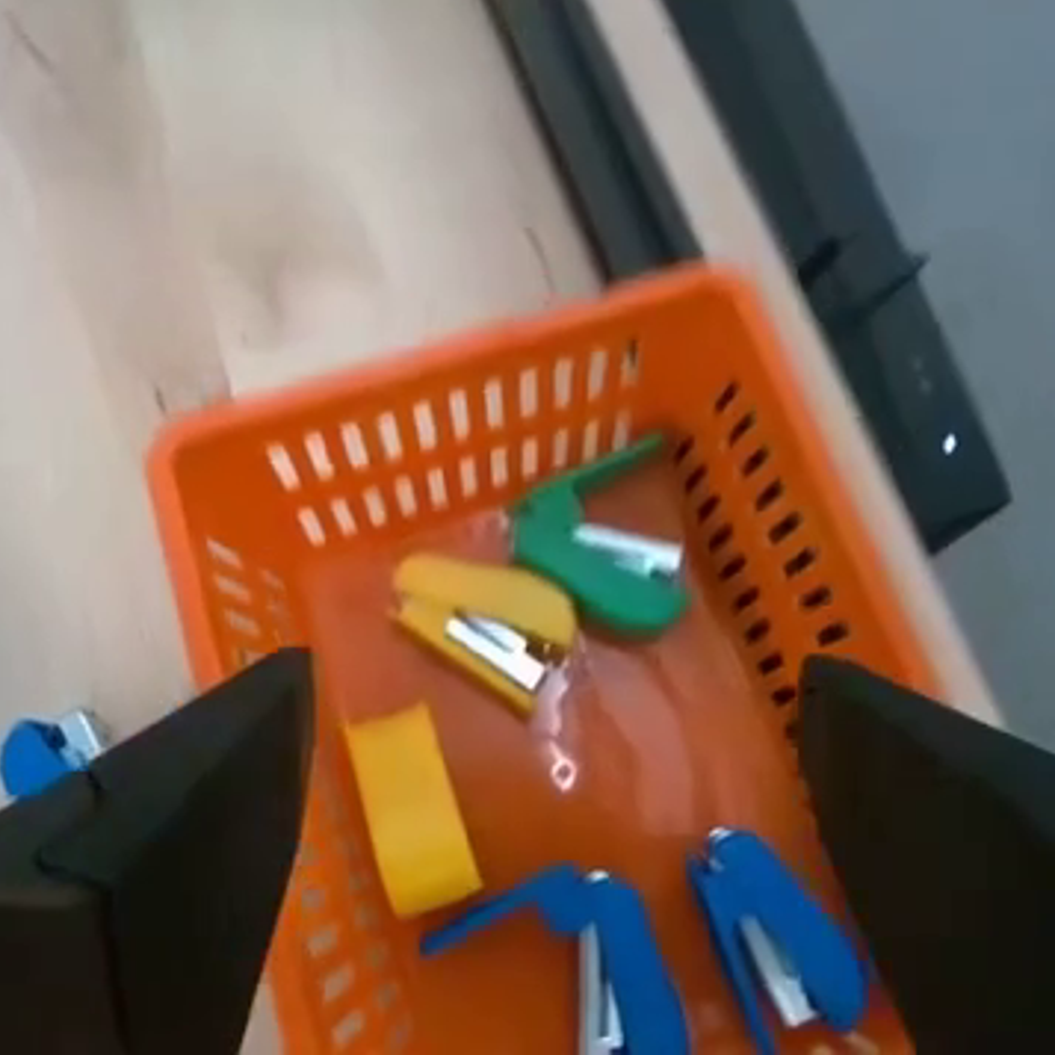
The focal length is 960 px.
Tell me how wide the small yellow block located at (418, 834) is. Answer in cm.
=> It measures about 1.6 cm.
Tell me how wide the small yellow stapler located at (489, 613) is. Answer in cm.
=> It measures about 2.4 cm.
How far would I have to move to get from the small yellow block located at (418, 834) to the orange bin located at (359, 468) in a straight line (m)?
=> It comes to 0.071 m.
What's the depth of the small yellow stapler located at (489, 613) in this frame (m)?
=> 0.197 m or so.
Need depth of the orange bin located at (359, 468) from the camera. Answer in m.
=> 0.193 m, roughly.
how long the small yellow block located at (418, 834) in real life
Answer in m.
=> Probably 0.036 m.
